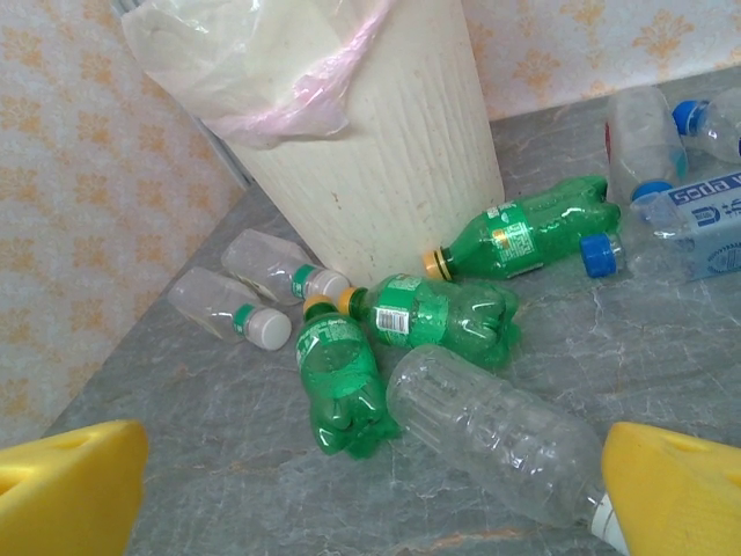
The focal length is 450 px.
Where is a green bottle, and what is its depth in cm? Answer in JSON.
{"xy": [523, 234], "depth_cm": 36.1}
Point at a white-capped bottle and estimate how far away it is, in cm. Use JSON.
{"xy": [536, 456], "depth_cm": 23.4}
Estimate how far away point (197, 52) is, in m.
0.296
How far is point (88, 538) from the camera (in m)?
0.076
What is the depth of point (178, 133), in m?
0.805
